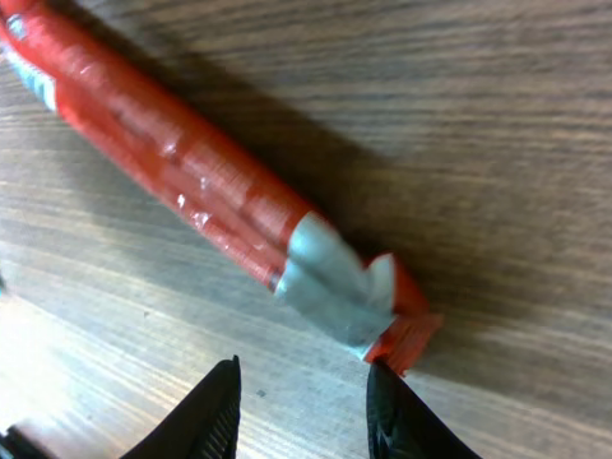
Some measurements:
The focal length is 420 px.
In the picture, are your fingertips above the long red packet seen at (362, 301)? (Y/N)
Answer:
N
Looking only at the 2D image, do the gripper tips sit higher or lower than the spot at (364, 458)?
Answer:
higher
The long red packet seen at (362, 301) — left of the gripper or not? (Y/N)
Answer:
N
